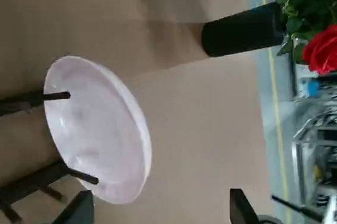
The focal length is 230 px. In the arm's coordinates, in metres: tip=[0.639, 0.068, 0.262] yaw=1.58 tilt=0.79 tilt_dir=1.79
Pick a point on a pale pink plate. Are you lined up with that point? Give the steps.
Pale pink plate: at (98, 130)
Where the gripper would land if it went straight down: (49, 151)
Error right in the picture ≈ 0.030 m
Error up in the picture ≈ 0.034 m
Picture right, in the arm's axes = (cos(yaw), sin(yaw)) = (cos(1.58), sin(1.58)) = (-0.009, 1.000)
Picture up, in the arm's axes = (-sin(yaw), cos(yaw)) = (-1.000, -0.009)
Move = error right × picture right + error up × picture up = 0.030 × (-0.009, 1.000) + 0.034 × (-1.000, -0.009) = (-0.034, 0.030) m
Goal = tip + move = (0.639, 0.068) + (-0.034, 0.030) = (0.605, 0.098) m
Length of the move = √((-0.034)² + 0.030²) = 0.045 m
Lined up (within 0.02 m)? 0.045 ≥ 0.02, so no
